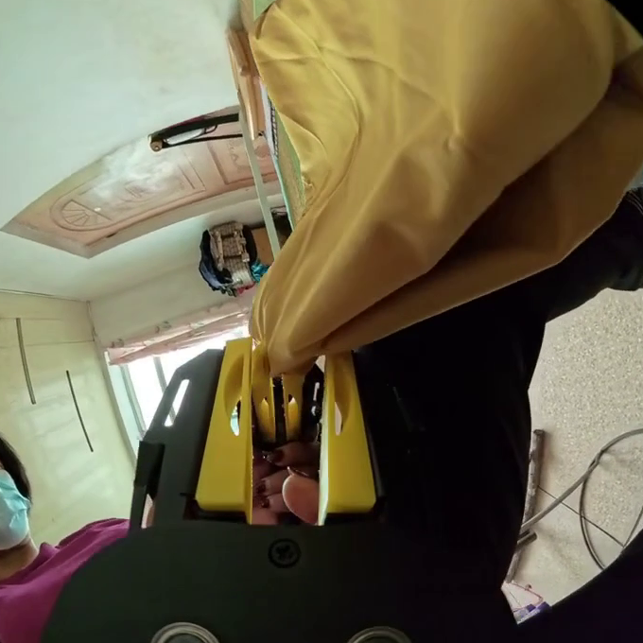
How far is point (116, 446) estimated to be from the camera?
8.577ft

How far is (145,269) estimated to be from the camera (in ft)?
8.34

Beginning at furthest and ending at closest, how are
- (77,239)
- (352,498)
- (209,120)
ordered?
1. (77,239)
2. (209,120)
3. (352,498)

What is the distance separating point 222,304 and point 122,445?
2.52 m

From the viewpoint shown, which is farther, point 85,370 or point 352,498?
point 85,370

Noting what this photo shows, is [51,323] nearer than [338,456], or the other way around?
[338,456]

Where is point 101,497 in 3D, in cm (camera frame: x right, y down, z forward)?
(-260.5, 207.6, 198.3)

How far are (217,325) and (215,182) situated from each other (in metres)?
1.62

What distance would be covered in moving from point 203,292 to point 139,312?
912 millimetres

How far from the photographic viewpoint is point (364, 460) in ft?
0.22

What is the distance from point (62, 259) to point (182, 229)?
1.14 meters

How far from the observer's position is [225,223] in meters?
2.19

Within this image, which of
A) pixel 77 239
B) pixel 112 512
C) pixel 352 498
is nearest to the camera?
pixel 352 498

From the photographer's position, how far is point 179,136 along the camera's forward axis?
104.3cm

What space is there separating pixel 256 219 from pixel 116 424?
3275mm

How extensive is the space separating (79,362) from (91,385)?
34.0 centimetres

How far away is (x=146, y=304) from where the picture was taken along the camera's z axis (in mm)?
2792

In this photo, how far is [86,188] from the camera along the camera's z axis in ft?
3.67

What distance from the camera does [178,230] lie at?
2016mm

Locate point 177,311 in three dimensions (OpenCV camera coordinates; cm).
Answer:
(-169.8, -14.8, 283.6)

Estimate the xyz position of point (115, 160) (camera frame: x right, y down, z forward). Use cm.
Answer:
(-110.2, -95.2, 104.8)

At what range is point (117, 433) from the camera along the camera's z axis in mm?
2732
